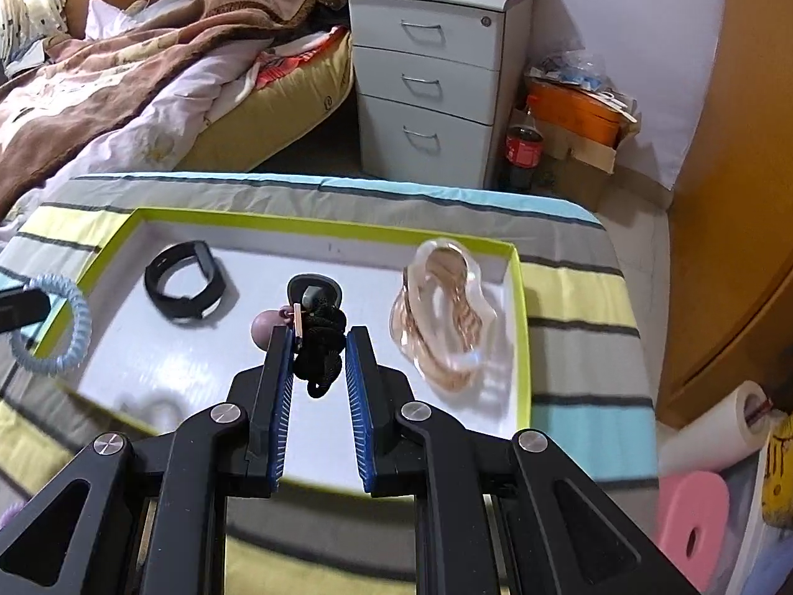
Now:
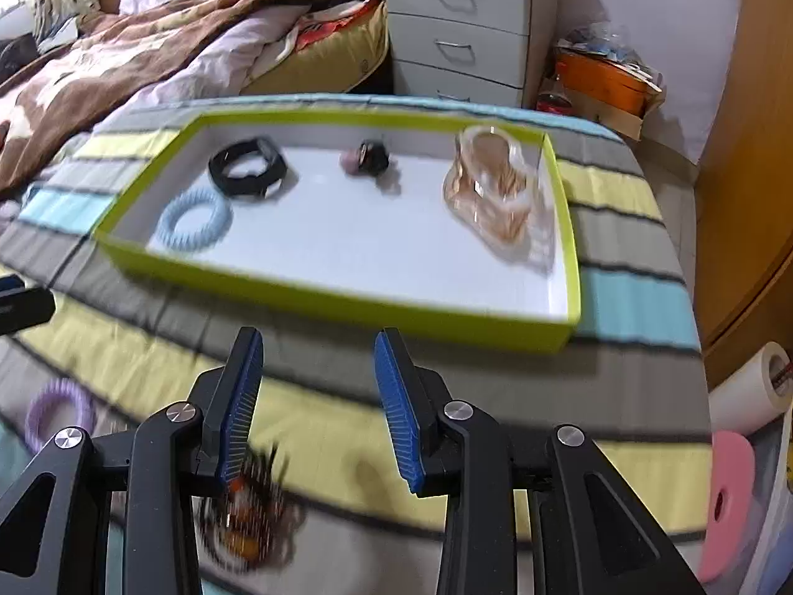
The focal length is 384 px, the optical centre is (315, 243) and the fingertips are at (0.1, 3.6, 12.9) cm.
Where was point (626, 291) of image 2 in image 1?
[585, 425]
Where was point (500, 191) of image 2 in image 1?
[455, 319]
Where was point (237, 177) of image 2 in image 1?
[172, 296]
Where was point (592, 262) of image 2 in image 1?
[552, 396]
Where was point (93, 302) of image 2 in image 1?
[42, 423]
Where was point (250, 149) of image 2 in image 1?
[189, 254]
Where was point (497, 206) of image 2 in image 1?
[444, 365]
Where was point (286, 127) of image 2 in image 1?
[227, 230]
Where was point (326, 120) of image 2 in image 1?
[270, 226]
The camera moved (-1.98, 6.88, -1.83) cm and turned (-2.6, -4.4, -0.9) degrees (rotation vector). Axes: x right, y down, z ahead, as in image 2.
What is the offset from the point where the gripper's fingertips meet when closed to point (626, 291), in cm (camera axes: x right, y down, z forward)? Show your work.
Match in image 1: (585, 425)
Lens distortion: too large to triangulate
Depth ≈ 16.5 cm
Right of the camera ≈ 17.8 cm
Down from the camera ≈ 2.8 cm
From the fingertips = (right, down, depth) − fingertips = (17.8, 2.8, 16.5) − (0.1, 3.6, 12.9) = (17.7, -0.8, 3.6) cm
Would the fingertips close on that exact spot? no
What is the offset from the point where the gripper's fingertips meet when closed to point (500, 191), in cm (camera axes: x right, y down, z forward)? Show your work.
Match in image 1: (455, 319)
Lens distortion: too large to triangulate
Depth ≈ 18.5 cm
Right of the camera ≈ 9.8 cm
Down from the camera ≈ -2.8 cm
From the fingertips = (right, down, depth) − fingertips = (9.8, -2.8, 18.5) − (0.1, 3.6, 12.9) = (9.7, -6.4, 5.6) cm
Would the fingertips close on that exact spot? no
